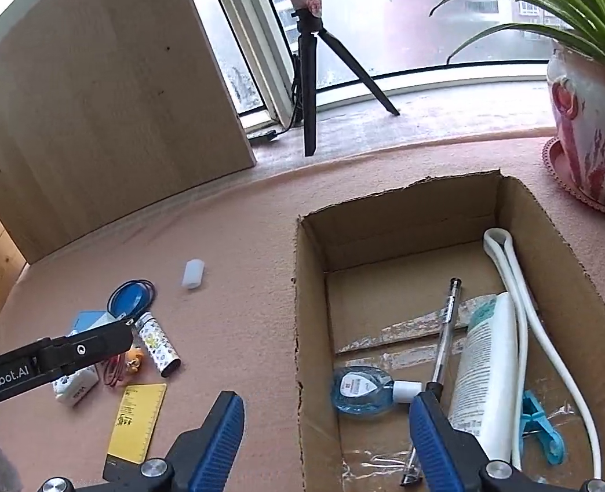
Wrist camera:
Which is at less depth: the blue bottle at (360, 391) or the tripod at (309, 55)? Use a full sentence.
Of the blue bottle at (360, 391) and the tripod at (309, 55), the shallower in depth is the blue bottle.
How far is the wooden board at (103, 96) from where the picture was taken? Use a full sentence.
Measured from the camera, the wooden board at (103, 96) is 43.0 centimeters away.
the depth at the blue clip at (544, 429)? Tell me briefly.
The blue clip at (544, 429) sits 14.3 centimeters from the camera.
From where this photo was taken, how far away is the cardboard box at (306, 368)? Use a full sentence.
Seen from the camera, the cardboard box at (306, 368) lies at a depth of 18.5 centimeters.
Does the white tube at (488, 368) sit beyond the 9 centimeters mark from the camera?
Yes.
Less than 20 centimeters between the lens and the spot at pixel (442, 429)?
Yes.
